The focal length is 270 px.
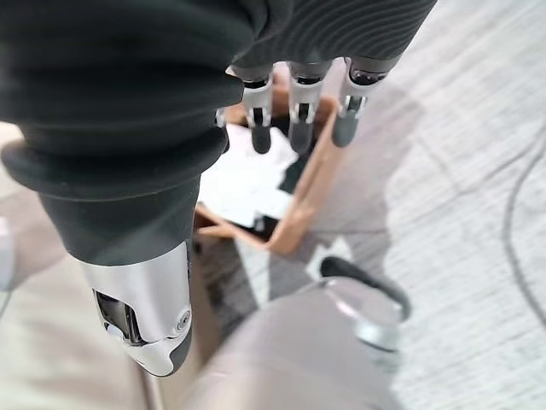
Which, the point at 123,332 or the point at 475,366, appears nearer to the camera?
the point at 123,332

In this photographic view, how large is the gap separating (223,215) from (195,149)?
455 millimetres

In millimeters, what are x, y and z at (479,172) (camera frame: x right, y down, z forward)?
(443, -90, 545)

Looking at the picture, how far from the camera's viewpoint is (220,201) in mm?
515

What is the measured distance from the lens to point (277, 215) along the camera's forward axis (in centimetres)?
49.9

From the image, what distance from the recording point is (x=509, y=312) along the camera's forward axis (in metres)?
0.485

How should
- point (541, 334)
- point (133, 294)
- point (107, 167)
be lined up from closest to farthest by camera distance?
1. point (107, 167)
2. point (133, 294)
3. point (541, 334)

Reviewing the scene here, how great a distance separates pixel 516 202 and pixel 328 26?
25.14 inches

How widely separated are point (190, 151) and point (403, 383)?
0.651m

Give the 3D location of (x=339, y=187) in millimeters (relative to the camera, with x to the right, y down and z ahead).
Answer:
(191, -72, 645)

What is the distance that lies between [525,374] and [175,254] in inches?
26.68

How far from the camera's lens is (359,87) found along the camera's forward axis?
0.441 ft

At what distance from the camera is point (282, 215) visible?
49.6cm

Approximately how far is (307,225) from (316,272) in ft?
0.374

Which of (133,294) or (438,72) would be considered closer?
(133,294)

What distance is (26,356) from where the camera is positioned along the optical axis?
0.391 meters

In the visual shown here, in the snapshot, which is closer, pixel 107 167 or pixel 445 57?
pixel 107 167

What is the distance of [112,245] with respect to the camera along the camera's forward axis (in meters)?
0.073

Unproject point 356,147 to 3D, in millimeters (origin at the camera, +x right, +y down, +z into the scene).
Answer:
(231, -169, 649)

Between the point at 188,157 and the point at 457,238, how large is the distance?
0.630 metres

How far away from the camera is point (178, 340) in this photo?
0.102m

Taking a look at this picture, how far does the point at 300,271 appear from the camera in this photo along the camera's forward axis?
2.121ft

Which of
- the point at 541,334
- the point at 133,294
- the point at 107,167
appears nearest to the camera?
the point at 107,167
